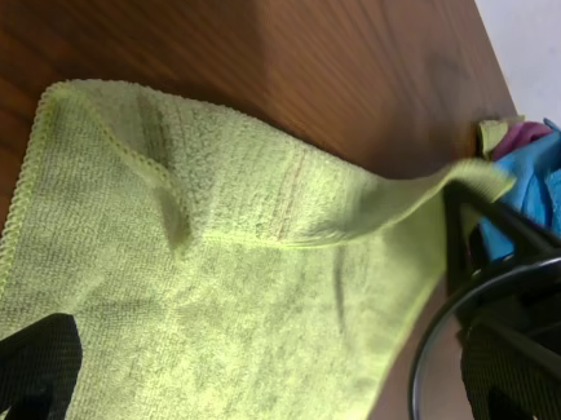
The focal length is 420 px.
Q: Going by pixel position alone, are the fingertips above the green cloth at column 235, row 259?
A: Nope.
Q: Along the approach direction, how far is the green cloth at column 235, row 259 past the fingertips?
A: 0.114 m.
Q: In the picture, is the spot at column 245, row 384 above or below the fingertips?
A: Below.
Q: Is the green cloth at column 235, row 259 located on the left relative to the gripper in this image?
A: Yep.
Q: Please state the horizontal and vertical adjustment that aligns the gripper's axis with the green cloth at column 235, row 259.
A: 0.016 m to the left, 0.060 m down.
